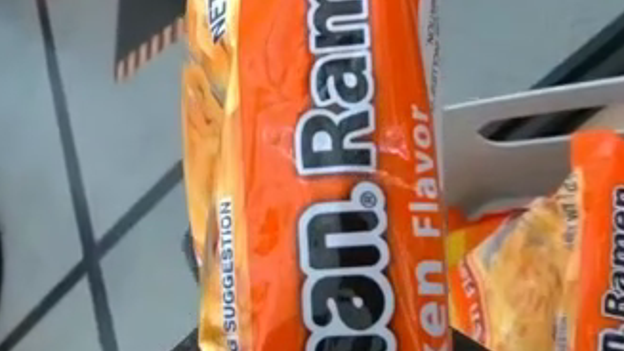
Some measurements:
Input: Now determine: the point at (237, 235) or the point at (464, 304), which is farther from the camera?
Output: The point at (464, 304).
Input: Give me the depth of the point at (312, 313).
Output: Approximately 2.6 inches.
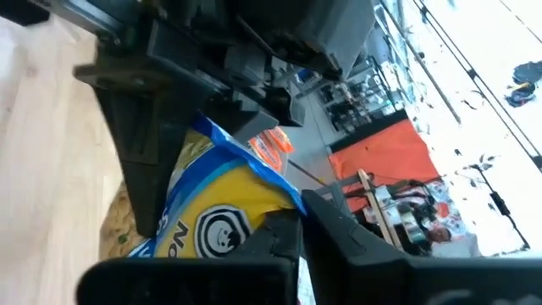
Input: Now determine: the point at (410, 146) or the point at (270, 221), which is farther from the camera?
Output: The point at (410, 146).
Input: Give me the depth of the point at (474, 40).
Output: Approximately 153.7 inches.
